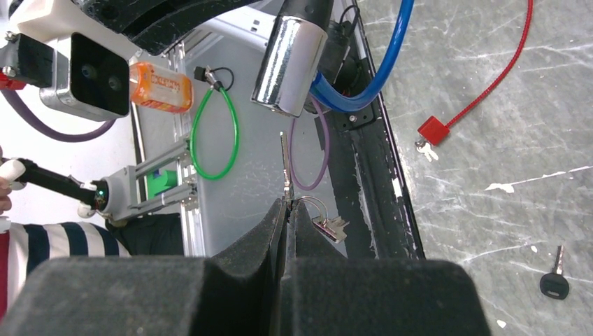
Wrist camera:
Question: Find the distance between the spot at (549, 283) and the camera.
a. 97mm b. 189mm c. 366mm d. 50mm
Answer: c

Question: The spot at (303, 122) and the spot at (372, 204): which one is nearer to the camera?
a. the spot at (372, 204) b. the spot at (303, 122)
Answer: a

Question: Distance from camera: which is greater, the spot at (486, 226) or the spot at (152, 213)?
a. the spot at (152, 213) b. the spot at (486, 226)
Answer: a

